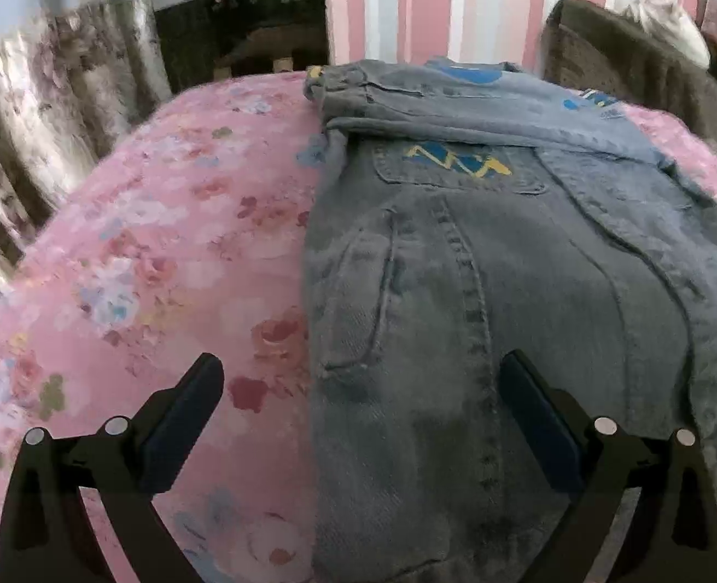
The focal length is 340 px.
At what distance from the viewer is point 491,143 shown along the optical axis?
0.835ft

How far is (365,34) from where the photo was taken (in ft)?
2.437

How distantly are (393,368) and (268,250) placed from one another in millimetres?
123

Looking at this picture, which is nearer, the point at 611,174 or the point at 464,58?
the point at 611,174

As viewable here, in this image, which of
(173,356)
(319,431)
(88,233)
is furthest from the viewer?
(88,233)

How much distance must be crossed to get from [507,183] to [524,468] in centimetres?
19.8

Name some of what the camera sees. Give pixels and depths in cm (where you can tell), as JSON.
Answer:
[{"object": "bedspread", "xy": [151, 250], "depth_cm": 20.3}, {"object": "jacket", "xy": [496, 267]}]

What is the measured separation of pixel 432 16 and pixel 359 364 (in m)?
0.988

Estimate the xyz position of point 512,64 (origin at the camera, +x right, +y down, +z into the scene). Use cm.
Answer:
(24.0, -34.3, 39.4)

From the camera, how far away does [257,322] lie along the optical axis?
0.166 m

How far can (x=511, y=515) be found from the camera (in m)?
0.080

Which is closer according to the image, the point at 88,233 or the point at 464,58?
the point at 88,233

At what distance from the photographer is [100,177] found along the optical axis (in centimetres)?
28.8

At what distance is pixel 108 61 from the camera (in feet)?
1.369

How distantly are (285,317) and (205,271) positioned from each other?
0.065 meters

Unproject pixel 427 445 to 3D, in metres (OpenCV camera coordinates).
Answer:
(0.020, 0.047, 0.093)

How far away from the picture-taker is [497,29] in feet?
2.282

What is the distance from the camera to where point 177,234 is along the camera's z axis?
0.699ft
